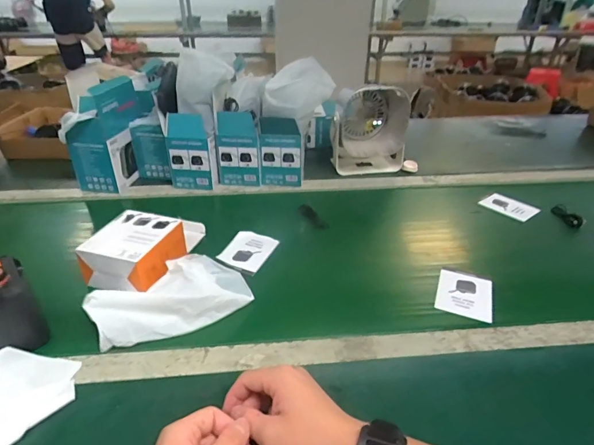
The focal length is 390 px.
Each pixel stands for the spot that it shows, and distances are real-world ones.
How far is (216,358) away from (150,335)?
89 millimetres

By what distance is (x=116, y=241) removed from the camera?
0.549m

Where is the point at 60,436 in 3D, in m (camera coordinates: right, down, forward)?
(-0.218, 0.197, 0.362)

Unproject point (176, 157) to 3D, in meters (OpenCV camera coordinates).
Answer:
(-0.243, -0.132, 0.795)

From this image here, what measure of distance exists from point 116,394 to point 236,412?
144 millimetres

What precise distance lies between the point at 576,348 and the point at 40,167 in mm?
1190

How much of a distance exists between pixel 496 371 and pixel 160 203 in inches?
27.13

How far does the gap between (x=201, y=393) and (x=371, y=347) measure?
0.640ft

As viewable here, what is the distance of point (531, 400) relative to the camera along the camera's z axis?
0.393m

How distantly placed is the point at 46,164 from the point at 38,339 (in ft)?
2.449

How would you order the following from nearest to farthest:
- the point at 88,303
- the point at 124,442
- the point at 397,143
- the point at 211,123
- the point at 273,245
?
1. the point at 124,442
2. the point at 88,303
3. the point at 273,245
4. the point at 211,123
5. the point at 397,143

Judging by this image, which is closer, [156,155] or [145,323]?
[145,323]

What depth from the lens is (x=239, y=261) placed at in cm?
61.3

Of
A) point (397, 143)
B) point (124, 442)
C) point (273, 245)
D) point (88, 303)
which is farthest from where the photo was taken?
point (397, 143)

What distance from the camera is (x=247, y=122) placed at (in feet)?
2.548

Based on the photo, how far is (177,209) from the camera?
84.7 cm

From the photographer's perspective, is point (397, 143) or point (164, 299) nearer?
point (164, 299)

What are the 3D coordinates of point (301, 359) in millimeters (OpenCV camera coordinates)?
(6, 156, 447)

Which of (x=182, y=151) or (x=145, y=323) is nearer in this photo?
(x=145, y=323)

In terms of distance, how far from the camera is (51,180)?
1058mm

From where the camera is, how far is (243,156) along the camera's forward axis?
812 millimetres

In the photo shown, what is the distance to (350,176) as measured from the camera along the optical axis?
2.992ft

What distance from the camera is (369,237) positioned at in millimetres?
801
